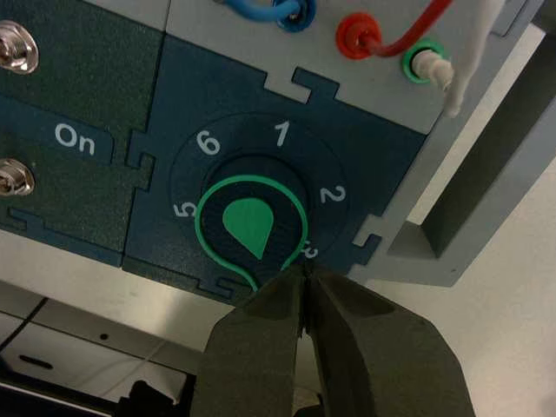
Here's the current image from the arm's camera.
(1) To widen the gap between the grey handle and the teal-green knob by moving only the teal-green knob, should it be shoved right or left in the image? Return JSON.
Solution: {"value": "left"}
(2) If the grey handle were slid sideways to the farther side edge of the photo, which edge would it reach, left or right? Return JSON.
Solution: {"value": "left"}
